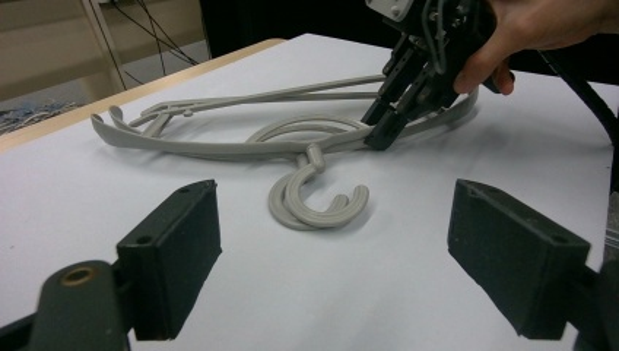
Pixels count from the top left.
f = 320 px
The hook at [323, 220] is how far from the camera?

Close to 9.4 inches.

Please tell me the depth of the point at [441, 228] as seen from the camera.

Depth: 9.3 inches.

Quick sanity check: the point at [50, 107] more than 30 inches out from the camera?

Yes

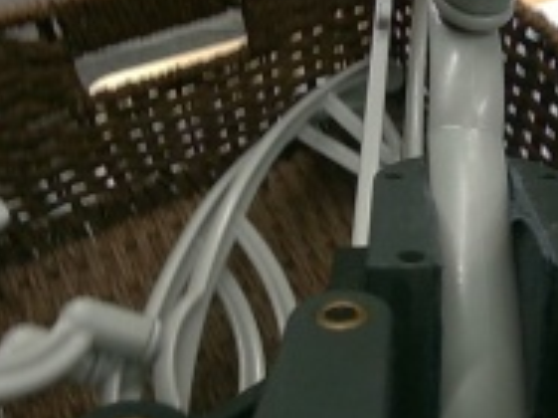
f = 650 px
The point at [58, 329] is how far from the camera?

Close to 7.7 inches.

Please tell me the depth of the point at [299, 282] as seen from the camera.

Depth: 12.3 inches.

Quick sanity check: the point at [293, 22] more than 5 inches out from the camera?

Yes

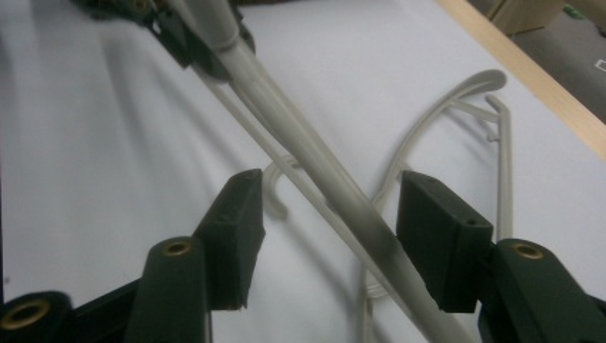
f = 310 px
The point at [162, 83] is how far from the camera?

Close to 10.9 inches.

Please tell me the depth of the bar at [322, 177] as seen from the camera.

Depth: 4.5 inches.

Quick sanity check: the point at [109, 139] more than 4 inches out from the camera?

Yes

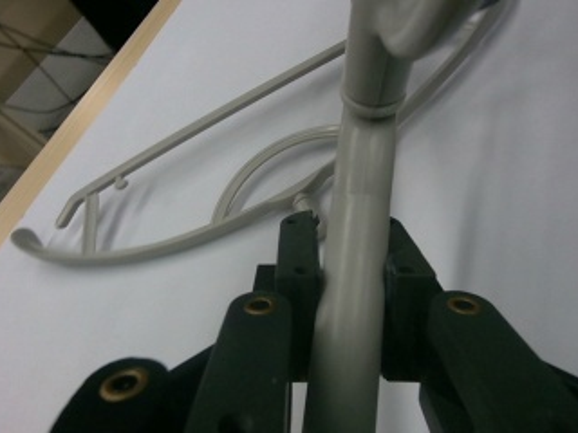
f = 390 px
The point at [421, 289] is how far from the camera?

Close to 3.1 inches.

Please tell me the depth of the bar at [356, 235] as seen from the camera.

Depth: 3.4 inches.

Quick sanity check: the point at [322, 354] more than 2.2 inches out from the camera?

Yes

